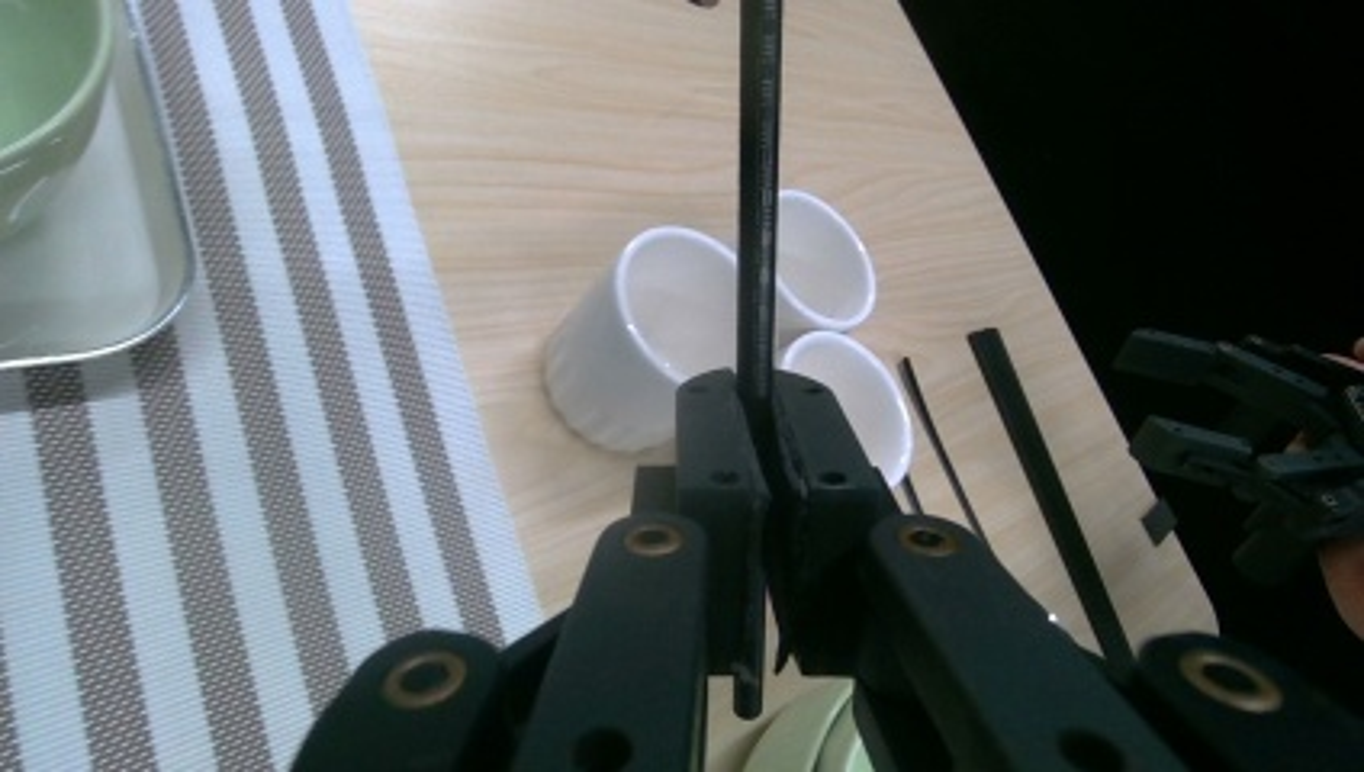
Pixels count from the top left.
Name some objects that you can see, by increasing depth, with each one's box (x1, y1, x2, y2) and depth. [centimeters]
- striped placemat: [0, 0, 540, 772]; 19.5 cm
- white tray: [0, 23, 196, 370]; 20.3 cm
- white cup: [779, 331, 914, 489]; 27.6 cm
- white cup: [544, 225, 737, 454]; 28.0 cm
- white cup: [775, 190, 875, 344]; 30.6 cm
- black flat strip: [968, 328, 1136, 676]; 44.7 cm

